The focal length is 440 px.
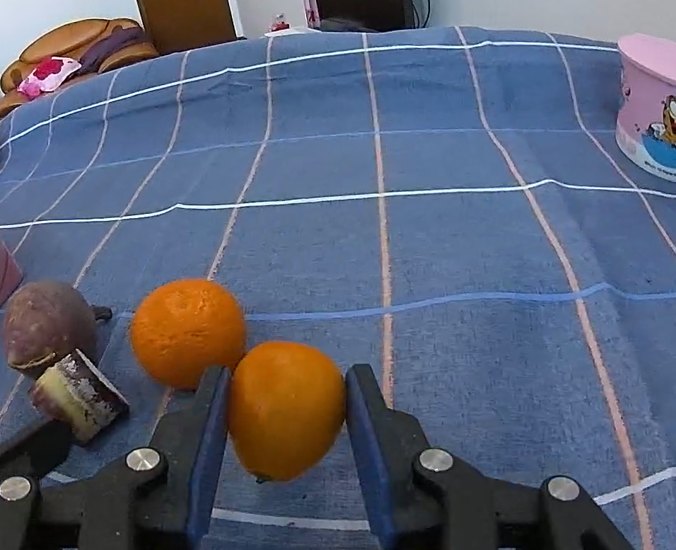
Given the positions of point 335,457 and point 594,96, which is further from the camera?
point 594,96

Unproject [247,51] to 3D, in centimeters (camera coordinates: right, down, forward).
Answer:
(-8.1, -21.0, 36.3)

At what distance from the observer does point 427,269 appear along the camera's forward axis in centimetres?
20.3

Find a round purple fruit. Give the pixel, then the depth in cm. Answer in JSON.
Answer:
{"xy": [51, 329], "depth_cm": 15.0}

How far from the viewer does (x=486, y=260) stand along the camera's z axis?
201 mm

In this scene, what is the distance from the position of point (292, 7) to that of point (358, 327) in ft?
9.805

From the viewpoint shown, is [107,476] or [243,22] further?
[243,22]

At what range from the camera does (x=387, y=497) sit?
7.2 cm

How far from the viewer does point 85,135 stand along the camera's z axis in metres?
0.380

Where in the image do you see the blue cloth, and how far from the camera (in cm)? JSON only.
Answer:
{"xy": [421, 237], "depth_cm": 22.2}

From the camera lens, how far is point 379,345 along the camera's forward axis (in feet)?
0.568

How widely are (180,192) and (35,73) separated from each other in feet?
11.537

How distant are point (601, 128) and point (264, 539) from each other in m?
0.370

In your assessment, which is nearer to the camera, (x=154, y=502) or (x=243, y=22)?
(x=154, y=502)

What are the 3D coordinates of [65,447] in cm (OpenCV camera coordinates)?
(-8.9, 5.9, 11.6)

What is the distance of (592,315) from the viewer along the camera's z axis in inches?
6.54

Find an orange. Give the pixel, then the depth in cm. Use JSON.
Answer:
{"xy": [285, 419], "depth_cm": 10.4}

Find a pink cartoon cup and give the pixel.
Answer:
[669,110]

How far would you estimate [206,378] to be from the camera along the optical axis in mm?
106

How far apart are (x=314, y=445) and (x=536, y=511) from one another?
60 mm

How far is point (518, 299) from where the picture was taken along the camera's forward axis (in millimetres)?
179
